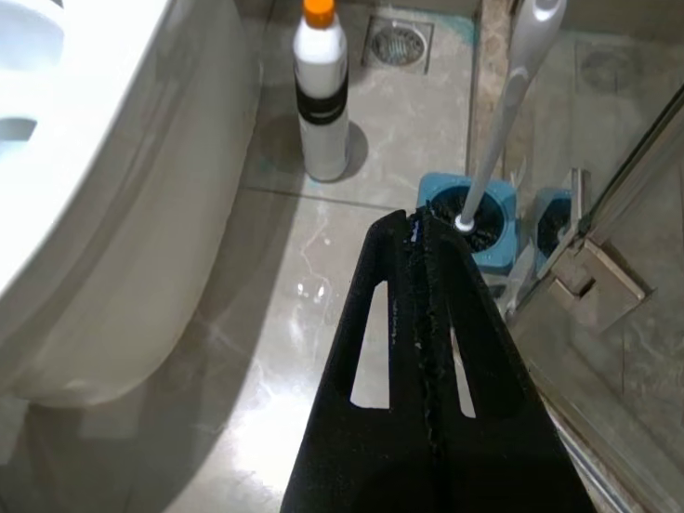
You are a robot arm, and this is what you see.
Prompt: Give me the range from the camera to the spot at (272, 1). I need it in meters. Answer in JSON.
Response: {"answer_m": 0.935}

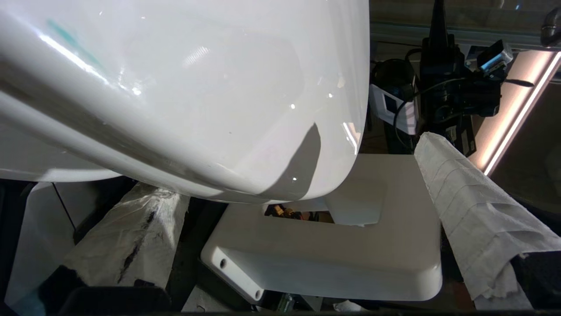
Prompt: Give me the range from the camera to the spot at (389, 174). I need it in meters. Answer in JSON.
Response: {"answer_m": 0.333}

